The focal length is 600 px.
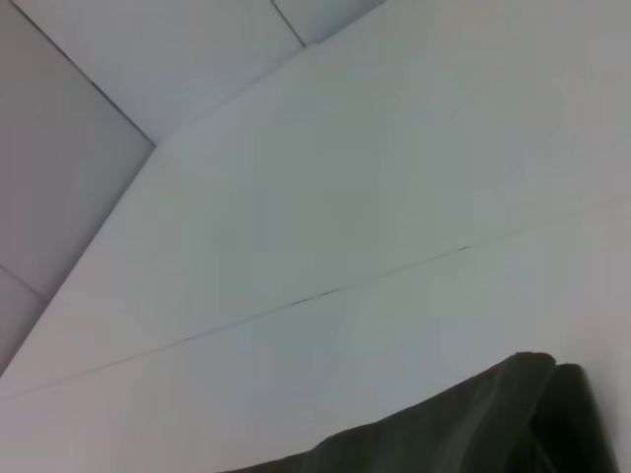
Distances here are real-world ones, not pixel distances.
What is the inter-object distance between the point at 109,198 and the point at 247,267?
23.67 inches

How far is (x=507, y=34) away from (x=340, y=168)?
197 millimetres

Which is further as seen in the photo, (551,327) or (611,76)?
(611,76)

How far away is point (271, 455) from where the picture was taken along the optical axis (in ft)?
1.21

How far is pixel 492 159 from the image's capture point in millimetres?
436

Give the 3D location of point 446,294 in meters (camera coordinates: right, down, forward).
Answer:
(0.077, 0.034, 0.369)

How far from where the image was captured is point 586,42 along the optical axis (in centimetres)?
46.4

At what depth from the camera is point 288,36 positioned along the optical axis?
95.8 cm

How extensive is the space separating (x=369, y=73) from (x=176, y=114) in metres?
0.52

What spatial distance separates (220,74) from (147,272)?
441 mm

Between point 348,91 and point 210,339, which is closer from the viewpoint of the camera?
point 210,339

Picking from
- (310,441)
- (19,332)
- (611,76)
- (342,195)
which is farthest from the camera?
(19,332)

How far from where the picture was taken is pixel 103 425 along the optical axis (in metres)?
0.54

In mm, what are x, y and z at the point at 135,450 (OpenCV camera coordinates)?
(-146, 167, 473)

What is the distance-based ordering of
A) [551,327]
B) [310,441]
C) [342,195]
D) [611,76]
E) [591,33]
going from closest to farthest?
[551,327]
[310,441]
[611,76]
[591,33]
[342,195]

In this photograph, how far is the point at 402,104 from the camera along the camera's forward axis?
598 millimetres

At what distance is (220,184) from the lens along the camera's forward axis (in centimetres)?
79.2

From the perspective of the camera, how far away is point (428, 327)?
1.175 feet

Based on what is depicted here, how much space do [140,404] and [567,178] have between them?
388 mm

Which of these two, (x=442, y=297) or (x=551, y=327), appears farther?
(x=442, y=297)

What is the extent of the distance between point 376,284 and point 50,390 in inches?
17.85

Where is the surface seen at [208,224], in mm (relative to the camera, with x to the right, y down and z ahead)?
(-136, -17, 720)

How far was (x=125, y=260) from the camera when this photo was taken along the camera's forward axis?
830mm
